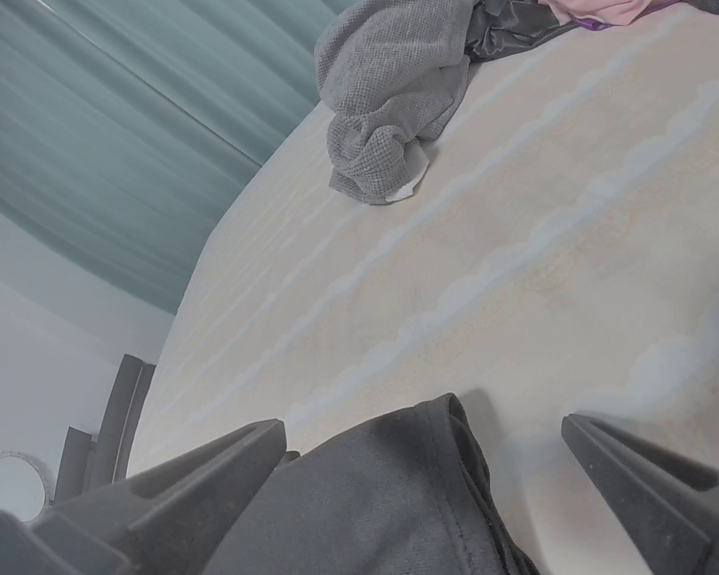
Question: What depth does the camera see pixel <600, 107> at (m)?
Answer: 0.119 metres

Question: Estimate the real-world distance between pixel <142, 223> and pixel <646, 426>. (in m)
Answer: 2.268 metres

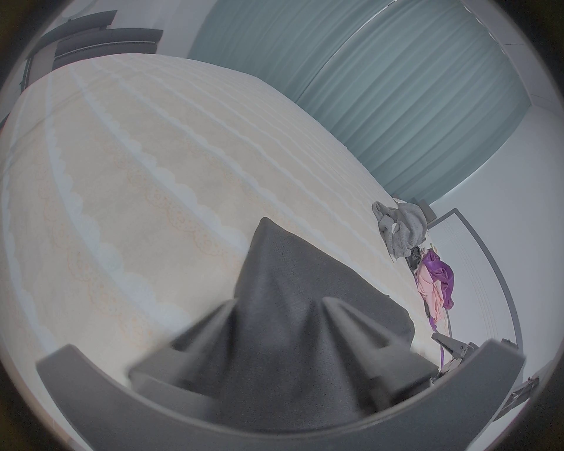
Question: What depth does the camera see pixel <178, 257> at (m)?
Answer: 0.092 metres

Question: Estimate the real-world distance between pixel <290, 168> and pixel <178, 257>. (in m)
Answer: 0.218 metres

